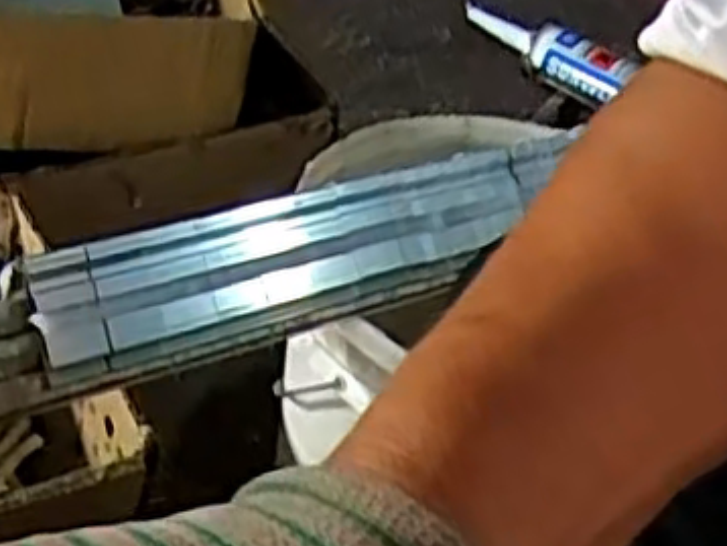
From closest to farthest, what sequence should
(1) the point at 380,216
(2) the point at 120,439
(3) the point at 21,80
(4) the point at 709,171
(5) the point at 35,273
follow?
(4) the point at 709,171
(5) the point at 35,273
(1) the point at 380,216
(2) the point at 120,439
(3) the point at 21,80

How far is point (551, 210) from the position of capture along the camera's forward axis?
1.052 ft

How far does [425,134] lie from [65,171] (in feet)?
0.938

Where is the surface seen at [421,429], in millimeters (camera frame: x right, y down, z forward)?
(11, 30, 239)

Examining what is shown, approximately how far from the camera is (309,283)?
2.028ft

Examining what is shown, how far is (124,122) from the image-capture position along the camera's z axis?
1.007 m

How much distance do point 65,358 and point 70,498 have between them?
15.6 cm

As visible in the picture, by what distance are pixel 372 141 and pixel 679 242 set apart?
538 millimetres

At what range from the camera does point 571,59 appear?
1022mm

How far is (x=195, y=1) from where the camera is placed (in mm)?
1154

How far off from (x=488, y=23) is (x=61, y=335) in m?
0.588

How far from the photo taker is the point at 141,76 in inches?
37.94

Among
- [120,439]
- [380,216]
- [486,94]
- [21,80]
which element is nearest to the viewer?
[380,216]

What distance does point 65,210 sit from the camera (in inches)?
38.50

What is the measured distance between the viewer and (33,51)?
90.5cm

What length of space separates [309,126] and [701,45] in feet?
2.406

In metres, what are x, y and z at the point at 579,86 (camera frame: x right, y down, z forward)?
(0.178, -0.154, 1.029)

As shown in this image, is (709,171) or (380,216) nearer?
(709,171)

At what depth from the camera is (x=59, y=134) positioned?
0.994 metres

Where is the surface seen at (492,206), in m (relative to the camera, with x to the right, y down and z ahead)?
(0.070, -0.036, 0.678)

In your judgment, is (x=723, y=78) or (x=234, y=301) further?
(x=234, y=301)

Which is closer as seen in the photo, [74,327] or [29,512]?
[74,327]

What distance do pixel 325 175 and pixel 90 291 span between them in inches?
10.47
